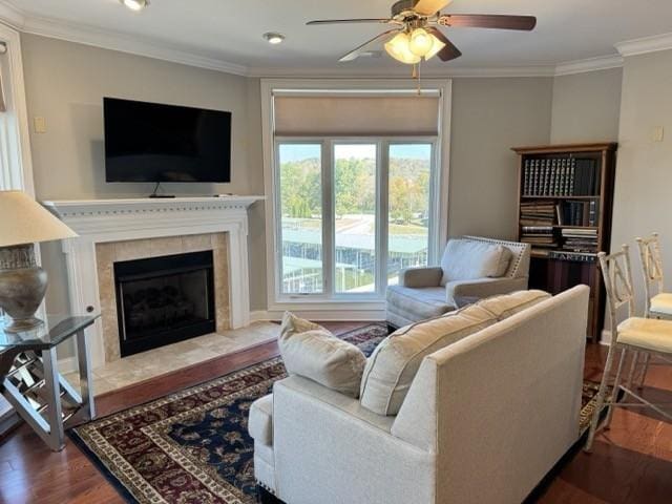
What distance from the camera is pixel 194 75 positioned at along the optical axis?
409 cm

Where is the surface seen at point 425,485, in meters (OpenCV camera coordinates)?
(0.27, 0.71, 1.38)

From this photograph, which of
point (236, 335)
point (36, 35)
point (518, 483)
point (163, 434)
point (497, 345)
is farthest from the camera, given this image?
point (236, 335)

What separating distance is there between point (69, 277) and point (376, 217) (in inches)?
111

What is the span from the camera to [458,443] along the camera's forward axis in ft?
4.77

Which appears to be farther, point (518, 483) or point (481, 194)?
point (481, 194)

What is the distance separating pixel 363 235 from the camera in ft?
15.7

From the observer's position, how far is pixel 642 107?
12.1 feet

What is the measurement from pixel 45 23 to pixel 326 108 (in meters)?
2.37

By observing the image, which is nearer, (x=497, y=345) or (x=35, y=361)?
(x=497, y=345)

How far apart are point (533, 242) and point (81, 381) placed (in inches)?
154

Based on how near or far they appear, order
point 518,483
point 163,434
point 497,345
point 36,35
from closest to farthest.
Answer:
point 497,345
point 518,483
point 163,434
point 36,35

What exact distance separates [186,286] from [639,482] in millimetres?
3661

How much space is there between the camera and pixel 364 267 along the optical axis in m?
4.83

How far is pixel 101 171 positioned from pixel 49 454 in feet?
6.81

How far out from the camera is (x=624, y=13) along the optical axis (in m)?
3.01

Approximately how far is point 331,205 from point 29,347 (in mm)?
2961

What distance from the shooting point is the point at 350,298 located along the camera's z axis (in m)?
4.84

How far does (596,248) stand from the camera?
13.2 ft

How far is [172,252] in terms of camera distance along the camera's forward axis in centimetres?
404

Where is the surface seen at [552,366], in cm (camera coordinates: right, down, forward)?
(97, 51, 202)

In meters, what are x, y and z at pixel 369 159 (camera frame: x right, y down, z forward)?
(0.34, -0.96, 4.67)

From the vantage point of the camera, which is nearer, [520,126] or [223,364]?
[223,364]
